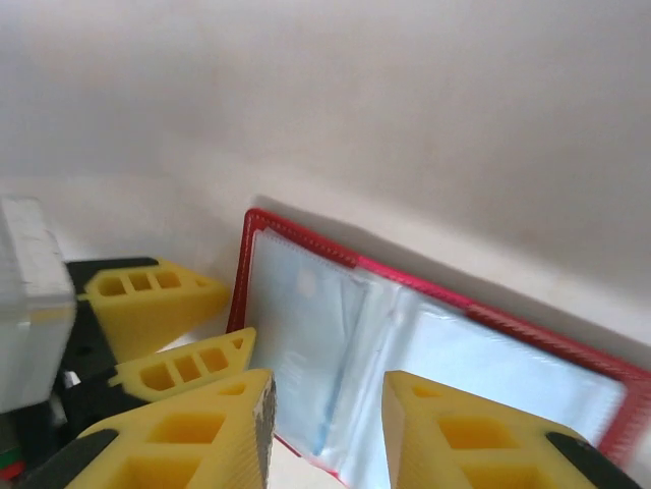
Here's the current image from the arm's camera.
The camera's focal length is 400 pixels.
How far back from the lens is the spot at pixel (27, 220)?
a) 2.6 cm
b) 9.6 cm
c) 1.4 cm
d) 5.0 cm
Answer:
b)
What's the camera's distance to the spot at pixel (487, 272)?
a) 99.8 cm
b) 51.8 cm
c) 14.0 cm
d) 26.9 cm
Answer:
c)
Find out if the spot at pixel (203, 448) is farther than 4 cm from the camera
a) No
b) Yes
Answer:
b)
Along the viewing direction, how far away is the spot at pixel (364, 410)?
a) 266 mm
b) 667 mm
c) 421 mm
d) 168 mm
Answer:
d)
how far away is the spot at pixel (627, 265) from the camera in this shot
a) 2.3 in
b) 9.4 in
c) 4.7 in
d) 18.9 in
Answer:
c)
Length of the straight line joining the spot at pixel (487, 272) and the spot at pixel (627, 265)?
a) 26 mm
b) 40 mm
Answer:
b)
